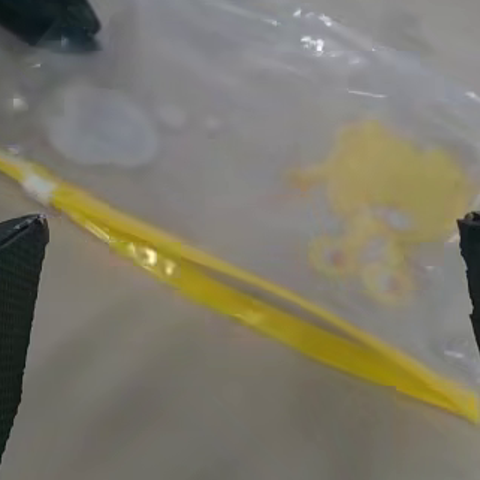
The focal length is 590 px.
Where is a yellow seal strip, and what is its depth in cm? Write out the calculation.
Location: (193, 271)
Edges: (198, 300), (219, 259)
Apparent size = sqrt((219 - 198)^2 + (300 - 259)^2) = 46 px
Actual size: about 1.8 cm
Depth = focal length * actual size / apparent size = 590 * 1.8 / 46 = 23.1 cm
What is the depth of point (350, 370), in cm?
20.2
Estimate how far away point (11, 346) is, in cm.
8.2
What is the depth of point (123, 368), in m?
0.192
